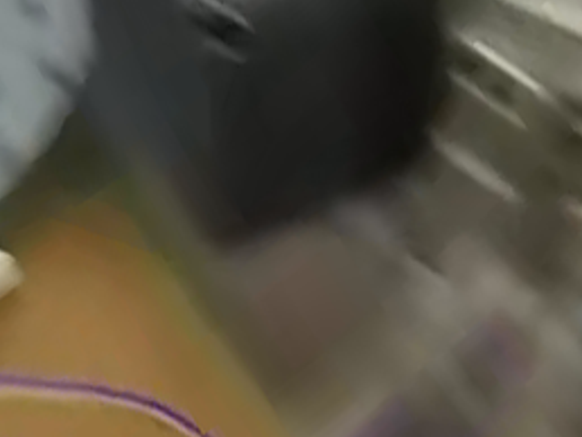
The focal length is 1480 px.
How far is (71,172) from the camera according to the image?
391 millimetres

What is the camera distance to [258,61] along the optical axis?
230 mm

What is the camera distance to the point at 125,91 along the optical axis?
379 mm

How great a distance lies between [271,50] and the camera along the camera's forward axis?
0.229 m

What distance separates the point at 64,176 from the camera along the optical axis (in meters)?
0.392

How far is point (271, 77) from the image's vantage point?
0.233 metres

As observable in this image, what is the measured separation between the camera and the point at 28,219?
39.8 centimetres

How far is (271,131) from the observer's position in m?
0.238

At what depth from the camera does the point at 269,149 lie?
24.0 centimetres
